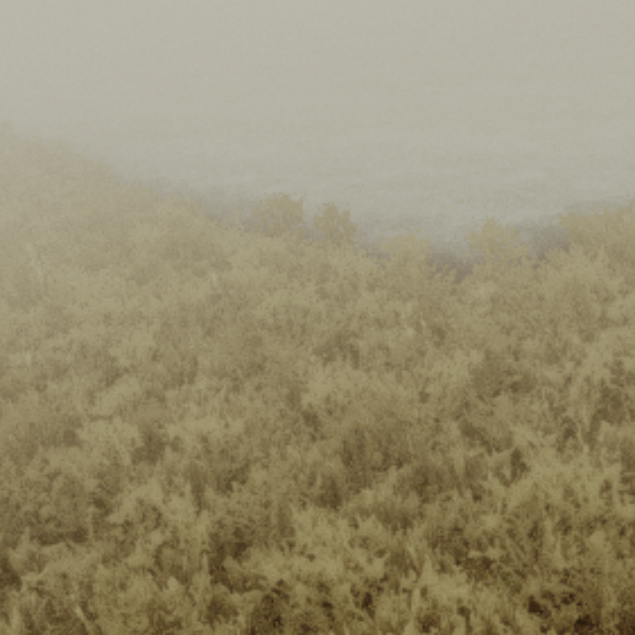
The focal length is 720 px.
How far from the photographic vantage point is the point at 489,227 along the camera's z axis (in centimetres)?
726

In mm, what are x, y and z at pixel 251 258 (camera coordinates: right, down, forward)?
(-693, -685, 7716)

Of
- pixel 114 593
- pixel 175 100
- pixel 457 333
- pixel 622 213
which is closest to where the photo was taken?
pixel 114 593

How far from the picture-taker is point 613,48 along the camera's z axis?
23867 mm

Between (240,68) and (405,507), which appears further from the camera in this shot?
(240,68)

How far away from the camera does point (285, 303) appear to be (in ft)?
21.7

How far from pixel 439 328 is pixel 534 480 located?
8.68ft

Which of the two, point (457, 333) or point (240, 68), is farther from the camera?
point (240, 68)

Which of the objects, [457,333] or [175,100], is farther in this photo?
[175,100]

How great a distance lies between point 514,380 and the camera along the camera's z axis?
5.55 meters

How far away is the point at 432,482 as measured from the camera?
5.05 m

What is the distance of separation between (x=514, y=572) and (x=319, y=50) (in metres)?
33.5

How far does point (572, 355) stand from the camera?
588cm

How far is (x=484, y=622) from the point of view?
3800 mm

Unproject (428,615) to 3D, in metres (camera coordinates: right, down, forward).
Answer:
(0.55, 1.43, 3.90)

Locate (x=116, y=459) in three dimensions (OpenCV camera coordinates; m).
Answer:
(-1.46, 0.97, 5.55)

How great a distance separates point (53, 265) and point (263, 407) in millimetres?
5189

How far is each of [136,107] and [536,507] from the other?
70.8 ft

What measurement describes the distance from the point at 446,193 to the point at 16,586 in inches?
313

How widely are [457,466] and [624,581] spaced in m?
1.12

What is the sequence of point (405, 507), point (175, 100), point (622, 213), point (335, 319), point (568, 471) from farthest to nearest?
point (175, 100) > point (622, 213) > point (335, 319) > point (405, 507) > point (568, 471)

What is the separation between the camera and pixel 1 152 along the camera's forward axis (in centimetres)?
1421
